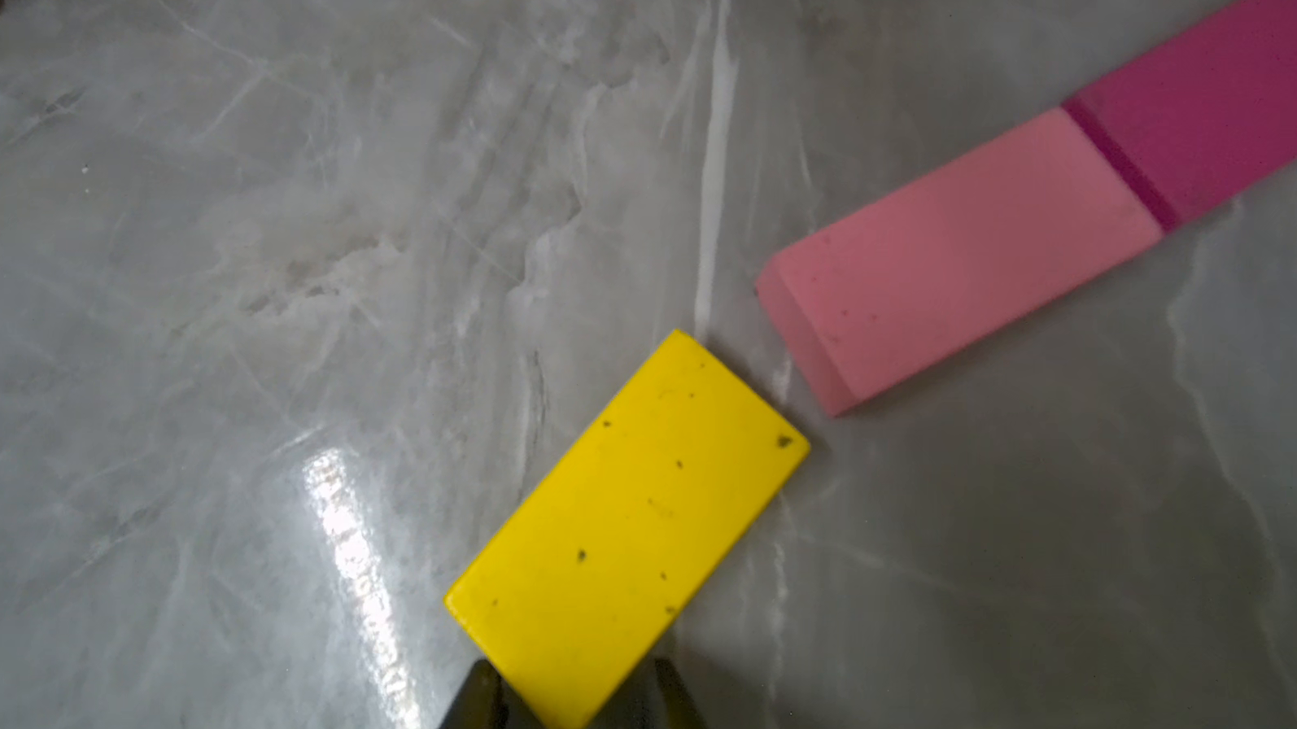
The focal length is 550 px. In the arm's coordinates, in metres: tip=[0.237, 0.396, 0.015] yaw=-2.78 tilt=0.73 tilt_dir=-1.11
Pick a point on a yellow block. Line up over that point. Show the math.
Yellow block: at (627, 528)
Where the gripper would land: (575, 691)
Offset right in the image ~ 0.009 m
Offset up in the image ~ 0.027 m
Image right, in the arm's axes = (cos(yaw), sin(yaw)) = (cos(-2.78), sin(-2.78)) = (-0.935, -0.354)
Image up, in the arm's axes = (-sin(yaw), cos(yaw)) = (0.354, -0.935)
Move = offset right * image right + offset up * image up = 0.009 * (-0.935, -0.354) + 0.027 * (0.354, -0.935) = (0.001, -0.028) m
Goal = tip + move = (0.237, 0.396) + (0.001, -0.028) = (0.238, 0.368) m
Distance to move = sqrt(0.001**2 + (-0.028)**2) = 0.028 m
Lined up already (within 0.02 m)? 0.028 >= 0.02, so no
